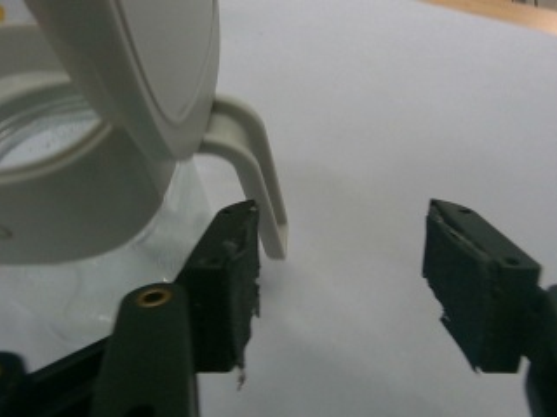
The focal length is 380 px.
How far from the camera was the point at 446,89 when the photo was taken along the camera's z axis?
26.3 cm

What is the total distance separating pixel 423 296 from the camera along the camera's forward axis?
0.170 meters

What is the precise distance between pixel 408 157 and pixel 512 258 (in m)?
0.166

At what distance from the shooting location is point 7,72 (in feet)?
0.463

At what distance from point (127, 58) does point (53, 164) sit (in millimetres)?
35

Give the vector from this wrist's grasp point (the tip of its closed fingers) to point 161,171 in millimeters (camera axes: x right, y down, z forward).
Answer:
(-51, -17, -2)

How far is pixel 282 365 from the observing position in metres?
0.158

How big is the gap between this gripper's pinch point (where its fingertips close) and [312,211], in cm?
9.5

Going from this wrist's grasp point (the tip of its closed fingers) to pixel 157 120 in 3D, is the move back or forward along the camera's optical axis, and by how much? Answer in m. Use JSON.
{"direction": "back", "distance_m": 0.024}

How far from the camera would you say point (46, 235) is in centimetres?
10.4

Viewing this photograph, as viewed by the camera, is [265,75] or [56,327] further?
[265,75]

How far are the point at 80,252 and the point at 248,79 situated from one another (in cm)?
21.2

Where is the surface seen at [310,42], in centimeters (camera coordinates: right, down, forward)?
(2.8, -14.0, 31.6)

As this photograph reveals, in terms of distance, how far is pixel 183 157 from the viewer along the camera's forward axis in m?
0.103

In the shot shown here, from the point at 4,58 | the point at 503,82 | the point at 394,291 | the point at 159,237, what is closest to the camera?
the point at 4,58

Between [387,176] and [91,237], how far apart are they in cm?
16.0

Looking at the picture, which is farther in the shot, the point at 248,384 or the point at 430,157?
the point at 430,157

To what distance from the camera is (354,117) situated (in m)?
0.252

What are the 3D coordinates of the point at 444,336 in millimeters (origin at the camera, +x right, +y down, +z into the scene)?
(72, 56, 158)

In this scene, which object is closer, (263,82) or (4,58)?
(4,58)

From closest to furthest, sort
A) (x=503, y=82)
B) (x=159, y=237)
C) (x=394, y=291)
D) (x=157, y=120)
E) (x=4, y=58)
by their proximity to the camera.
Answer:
(x=157, y=120) < (x=4, y=58) < (x=394, y=291) < (x=159, y=237) < (x=503, y=82)

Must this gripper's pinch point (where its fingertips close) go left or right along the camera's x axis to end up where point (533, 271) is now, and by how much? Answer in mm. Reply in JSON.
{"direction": "right", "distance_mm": 28}

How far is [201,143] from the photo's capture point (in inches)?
4.68

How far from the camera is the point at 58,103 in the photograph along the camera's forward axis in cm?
14.9

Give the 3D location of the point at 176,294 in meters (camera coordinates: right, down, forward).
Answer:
(-0.018, 0.016, 0.070)

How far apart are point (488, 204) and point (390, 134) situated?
74 mm

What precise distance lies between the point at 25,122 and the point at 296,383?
0.473 feet
